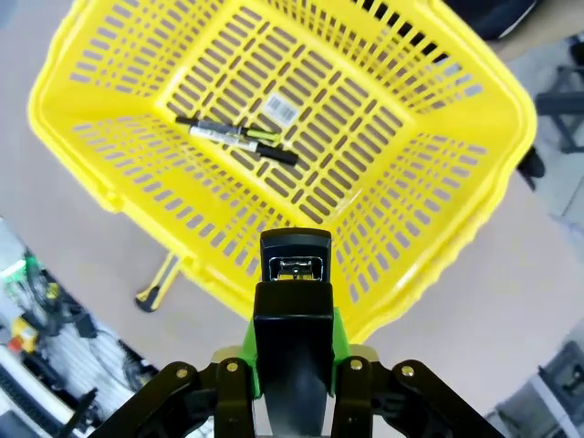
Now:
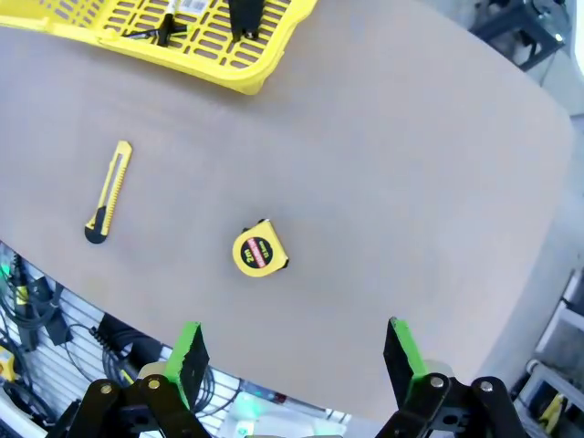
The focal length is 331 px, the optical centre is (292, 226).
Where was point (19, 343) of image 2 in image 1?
[43, 324]
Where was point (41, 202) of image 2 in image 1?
[90, 255]
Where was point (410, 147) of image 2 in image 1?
[441, 309]
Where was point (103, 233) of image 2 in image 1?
[153, 307]
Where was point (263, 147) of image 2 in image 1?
hidden
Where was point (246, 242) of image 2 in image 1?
hidden
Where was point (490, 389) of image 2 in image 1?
on the gripper
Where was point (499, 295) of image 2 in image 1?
hidden
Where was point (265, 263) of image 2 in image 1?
hidden
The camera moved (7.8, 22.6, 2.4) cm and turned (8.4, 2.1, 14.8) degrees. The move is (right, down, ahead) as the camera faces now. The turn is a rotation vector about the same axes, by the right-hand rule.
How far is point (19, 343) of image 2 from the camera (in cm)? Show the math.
Match in image 1: (43, 324)
Lens distortion: too large to triangulate
Depth by eye ~ 54.9 cm
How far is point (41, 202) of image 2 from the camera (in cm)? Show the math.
Match in image 1: (90, 255)
Lens distortion: too large to triangulate
Depth by eye ~ 39.7 cm
